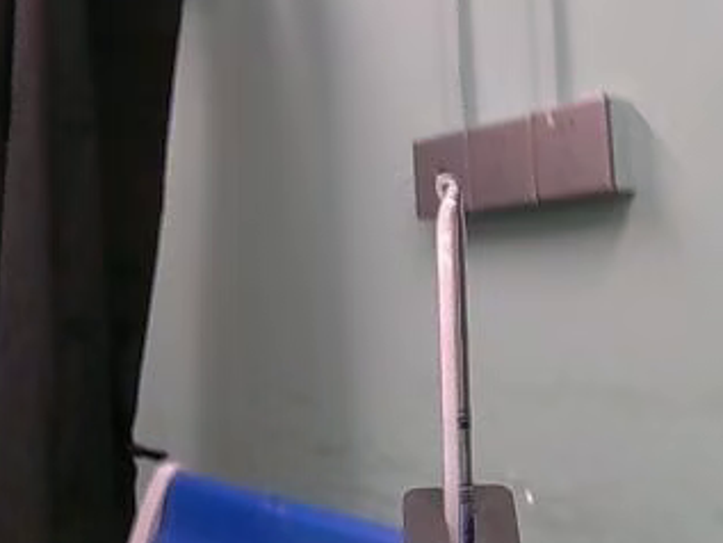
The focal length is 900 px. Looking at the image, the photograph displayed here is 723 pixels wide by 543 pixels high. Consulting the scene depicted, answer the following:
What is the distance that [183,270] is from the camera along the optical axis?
4.914 ft

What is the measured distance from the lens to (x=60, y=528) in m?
1.028

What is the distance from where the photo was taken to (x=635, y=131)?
80.8cm

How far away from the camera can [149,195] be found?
4.473 feet

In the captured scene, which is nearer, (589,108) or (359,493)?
(589,108)

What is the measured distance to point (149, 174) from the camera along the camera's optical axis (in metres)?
1.365

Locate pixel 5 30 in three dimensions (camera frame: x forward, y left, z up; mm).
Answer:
(1112, 442, 300)

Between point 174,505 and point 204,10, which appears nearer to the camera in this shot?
point 174,505

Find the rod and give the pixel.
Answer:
(450,357)

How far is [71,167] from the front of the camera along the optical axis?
3.534 ft

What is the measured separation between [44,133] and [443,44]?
0.474m

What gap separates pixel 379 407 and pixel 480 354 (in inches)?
7.18

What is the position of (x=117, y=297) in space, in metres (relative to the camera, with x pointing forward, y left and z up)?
(1.321, 0.350, -0.035)

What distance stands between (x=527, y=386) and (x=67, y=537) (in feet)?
1.756

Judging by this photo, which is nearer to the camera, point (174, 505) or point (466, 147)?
point (174, 505)

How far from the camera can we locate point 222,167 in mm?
1408

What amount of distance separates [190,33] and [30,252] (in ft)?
1.986

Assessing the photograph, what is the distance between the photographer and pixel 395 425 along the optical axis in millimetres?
1075
